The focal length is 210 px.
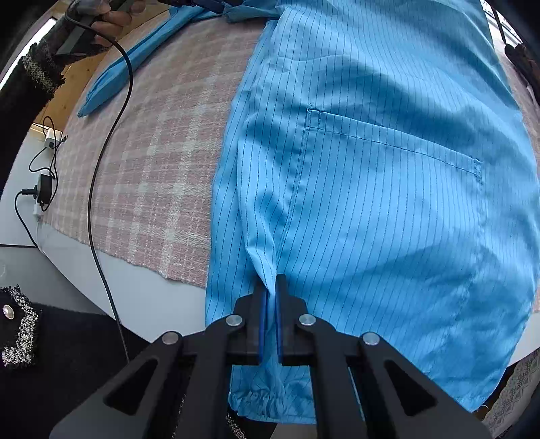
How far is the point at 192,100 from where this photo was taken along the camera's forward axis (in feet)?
0.57

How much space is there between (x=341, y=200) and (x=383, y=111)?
0.08 m

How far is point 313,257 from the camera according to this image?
118mm

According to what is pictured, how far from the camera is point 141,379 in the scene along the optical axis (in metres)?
0.04

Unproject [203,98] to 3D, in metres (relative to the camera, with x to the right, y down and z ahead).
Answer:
(-0.068, -0.126, 0.172)

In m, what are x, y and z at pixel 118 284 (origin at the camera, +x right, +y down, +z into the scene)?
(-0.172, 0.067, 0.179)

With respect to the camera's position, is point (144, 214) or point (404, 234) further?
point (144, 214)

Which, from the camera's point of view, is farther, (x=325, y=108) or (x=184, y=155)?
(x=184, y=155)

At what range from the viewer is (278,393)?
11.3 cm

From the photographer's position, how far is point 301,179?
0.12 metres

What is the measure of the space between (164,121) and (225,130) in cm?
9.2

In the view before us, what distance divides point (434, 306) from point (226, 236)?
15.1cm

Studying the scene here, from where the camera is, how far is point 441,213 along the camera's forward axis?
0.10 m

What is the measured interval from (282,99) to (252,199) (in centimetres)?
7.3

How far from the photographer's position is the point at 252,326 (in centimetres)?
7.5

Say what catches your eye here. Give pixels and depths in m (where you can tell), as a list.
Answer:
- elastic hem (263, 398): 0.114 m
- black cable (91, 188)
- pocket (387, 145): 0.115 m

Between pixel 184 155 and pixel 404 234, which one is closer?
pixel 404 234

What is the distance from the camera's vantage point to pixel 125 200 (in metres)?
0.19
